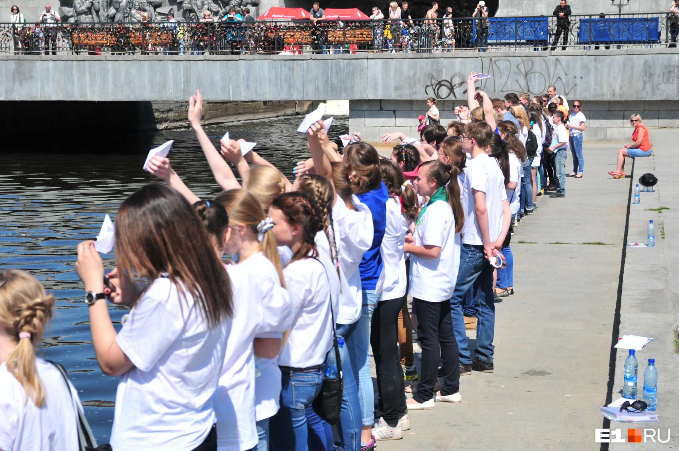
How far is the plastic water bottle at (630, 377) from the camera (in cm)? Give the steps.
Endpoints: (631, 349), (630, 399)
Real size ≈ 31.5 cm
Size in the image = √((631 − 630)² + (399 − 349)²) = 50 px
Focal length ≈ 1490 px
Depth = focal length × real size ÷ size in the image = 1490 × 31.5 ÷ 50 = 938.7 cm
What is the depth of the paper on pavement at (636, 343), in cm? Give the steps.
Endpoints: (614, 346), (653, 338)
Real size ≈ 28.5 cm
Size in the image = √((653 − 614)² + (346 − 338)²) = 40 px
Depth = focal length × real size ÷ size in the image = 1490 × 28.5 ÷ 40 = 1061.6 cm
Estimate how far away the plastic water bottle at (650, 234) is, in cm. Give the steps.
Endpoints: (651, 219), (650, 246)
Real size ≈ 33.2 cm
Size in the image = √((651 − 650)² + (246 − 219)²) = 27 px
Depth = focal length × real size ÷ size in the image = 1490 × 33.2 ÷ 27 = 1832.1 cm
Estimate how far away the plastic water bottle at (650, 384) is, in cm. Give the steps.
Endpoints: (651, 358), (649, 410)
Real size ≈ 31.8 cm
Size in the image = √((651 − 649)² + (410 − 358)²) = 52 px
Depth = focal length × real size ÷ size in the image = 1490 × 31.8 ÷ 52 = 911.2 cm
